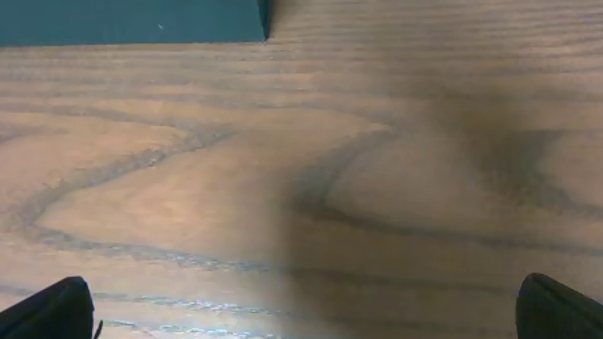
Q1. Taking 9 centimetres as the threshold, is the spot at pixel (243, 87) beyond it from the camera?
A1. Yep.

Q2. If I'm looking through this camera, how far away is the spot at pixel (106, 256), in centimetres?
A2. 20.4 centimetres.

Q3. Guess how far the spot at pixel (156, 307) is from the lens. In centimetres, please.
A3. 19.6 centimetres.

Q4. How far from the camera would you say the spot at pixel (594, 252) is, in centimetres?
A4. 18.9 centimetres.

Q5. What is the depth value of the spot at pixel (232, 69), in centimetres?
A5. 22.9 centimetres.

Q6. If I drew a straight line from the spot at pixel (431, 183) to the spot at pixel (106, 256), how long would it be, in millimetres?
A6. 154 millimetres.

